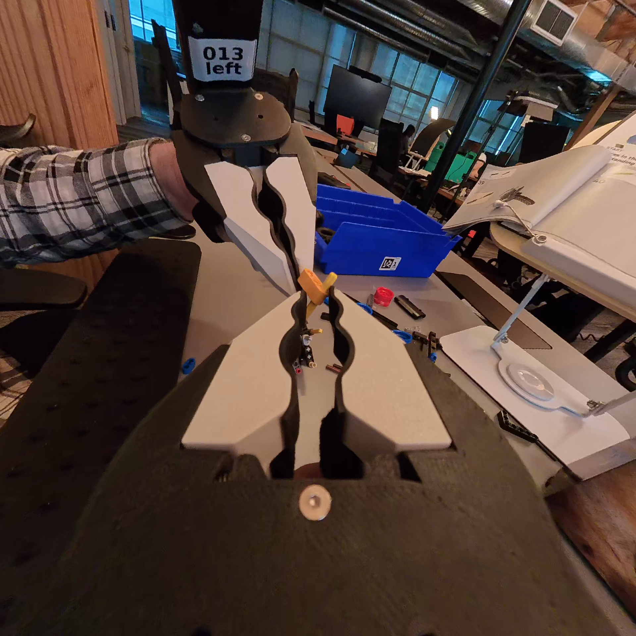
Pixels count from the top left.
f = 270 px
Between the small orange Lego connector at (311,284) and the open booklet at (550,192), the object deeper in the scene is the open booklet.
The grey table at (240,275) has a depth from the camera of 41.4 cm.
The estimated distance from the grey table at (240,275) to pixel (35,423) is 28.1 cm.
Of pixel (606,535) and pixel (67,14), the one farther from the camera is pixel (67,14).
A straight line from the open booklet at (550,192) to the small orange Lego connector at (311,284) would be 35.8 cm long.
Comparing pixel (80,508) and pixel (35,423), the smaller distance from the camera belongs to pixel (80,508).
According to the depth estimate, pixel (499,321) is 51.8 cm from the camera.
